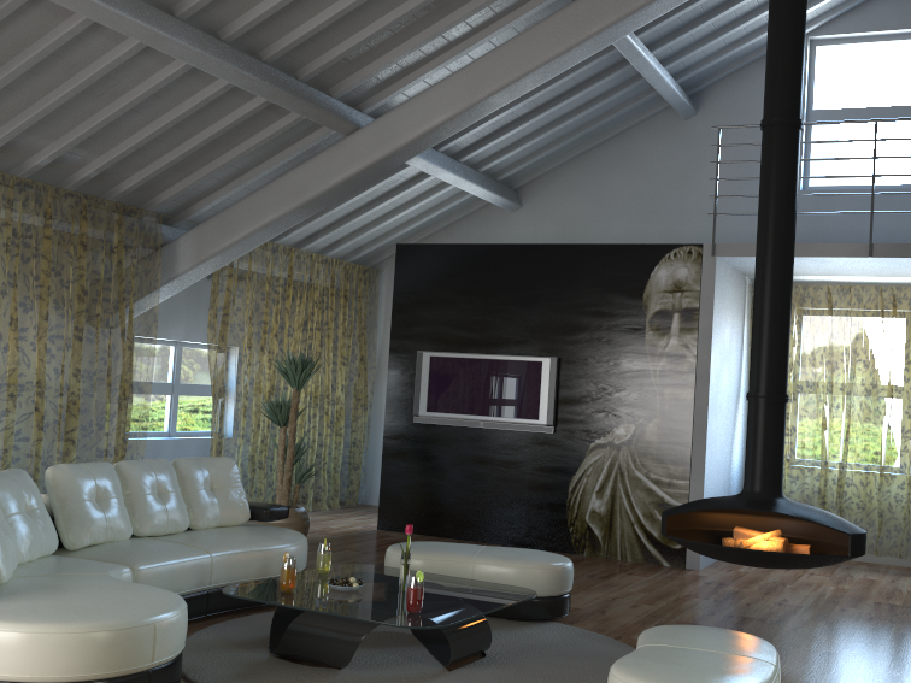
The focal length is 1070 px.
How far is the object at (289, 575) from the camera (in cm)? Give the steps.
Endpoints: (290, 553), (286, 593)
Actual size ≈ 18.9 cm
Size in pixels = √((290 − 286)² + (593 − 553)²) = 40 px
Distance = focal length × actual size / size in pixels = 1070 × 18.9 / 40 = 505.6 cm
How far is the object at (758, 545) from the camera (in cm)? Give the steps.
Endpoints: (735, 542), (786, 545)
Actual size ≈ 29.8 cm
Size in pixels = √((786 − 735)² + (545 − 542)²) = 51 px
Distance = focal length × actual size / size in pixels = 1070 × 29.8 / 51 = 625.2 cm
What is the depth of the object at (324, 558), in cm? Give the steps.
Endpoints: (324, 538), (323, 575)
Actual size ≈ 19.0 cm
Size in pixels = √((324 − 323)² + (575 − 538)²) = 37 px
Distance = focal length × actual size / size in pixels = 1070 × 19.0 / 37 = 549.5 cm
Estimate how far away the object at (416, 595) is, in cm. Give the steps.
Endpoints: (417, 571), (413, 614)
Actual size ≈ 19.2 cm
Size in pixels = √((417 − 413)² + (614 − 571)²) = 43 px
Distance = focal length × actual size / size in pixels = 1070 × 19.2 / 43 = 477.8 cm
